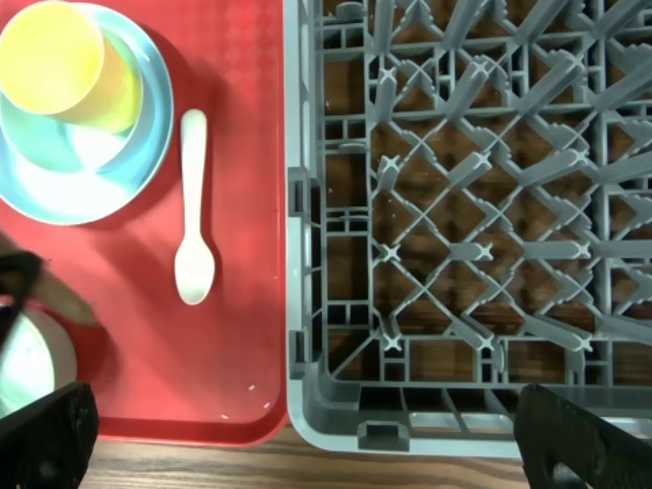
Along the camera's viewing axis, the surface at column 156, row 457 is 366 mm out.
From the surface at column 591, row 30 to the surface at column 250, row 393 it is 382 mm.
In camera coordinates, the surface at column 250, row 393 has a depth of 360 mm.
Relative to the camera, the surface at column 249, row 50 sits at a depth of 367 mm.
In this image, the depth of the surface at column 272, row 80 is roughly 365 mm.
